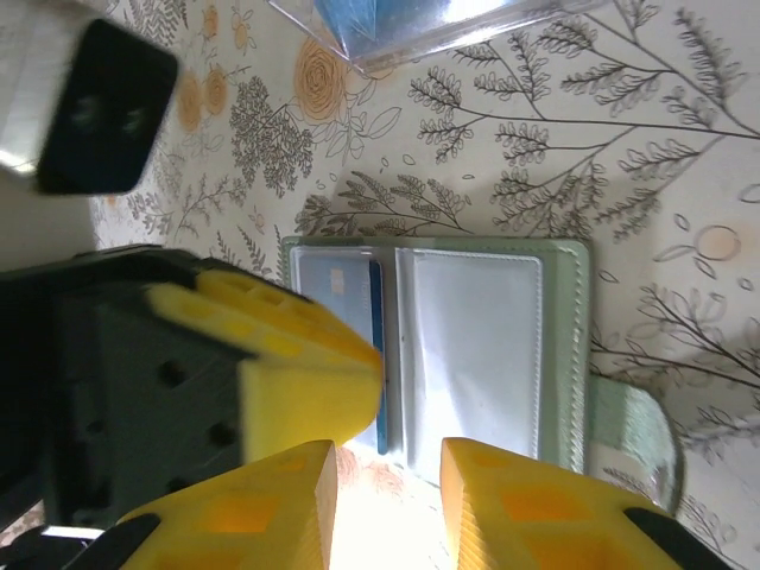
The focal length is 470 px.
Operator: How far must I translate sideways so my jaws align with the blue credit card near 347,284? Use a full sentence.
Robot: With respect to the gripper tips, the lateral displacement of the blue credit card near 347,284 is 0.016 meters left.
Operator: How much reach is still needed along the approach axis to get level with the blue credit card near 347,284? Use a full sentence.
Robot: Along the tool axis, the blue credit card near 347,284 sits beyond the tool tip by 0.114 meters.
